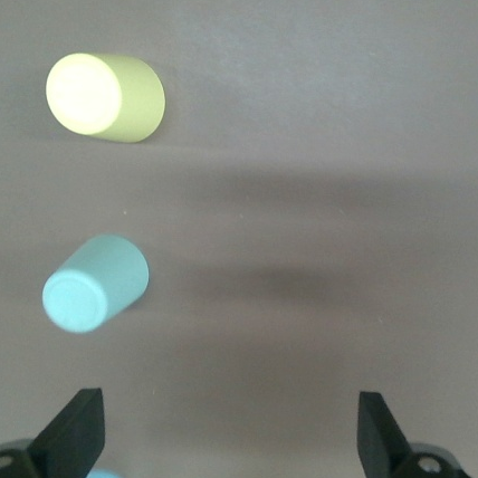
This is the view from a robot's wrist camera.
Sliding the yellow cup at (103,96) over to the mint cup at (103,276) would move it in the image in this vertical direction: down.
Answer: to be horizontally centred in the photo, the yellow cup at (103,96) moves right.
